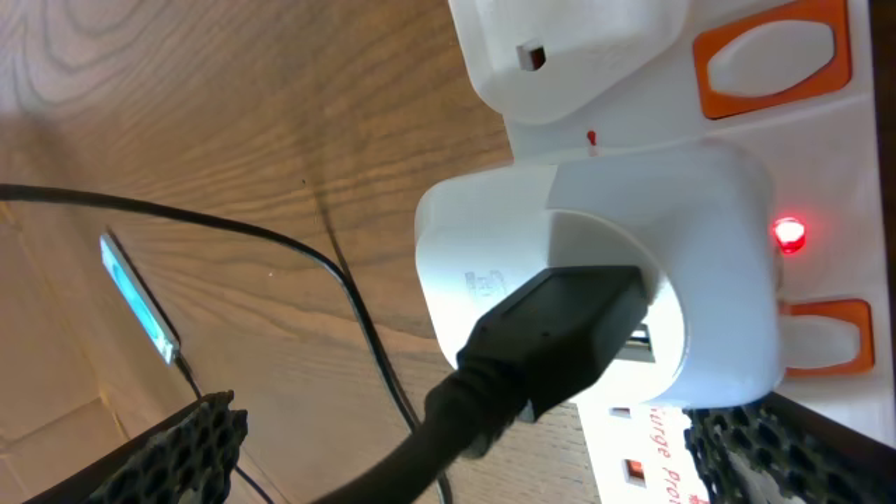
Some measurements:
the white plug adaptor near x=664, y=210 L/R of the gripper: right
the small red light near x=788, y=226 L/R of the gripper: right
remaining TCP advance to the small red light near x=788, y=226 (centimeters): 0.5
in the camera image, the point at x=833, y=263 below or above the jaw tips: above
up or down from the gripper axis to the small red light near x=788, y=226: up
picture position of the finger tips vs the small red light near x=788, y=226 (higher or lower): lower
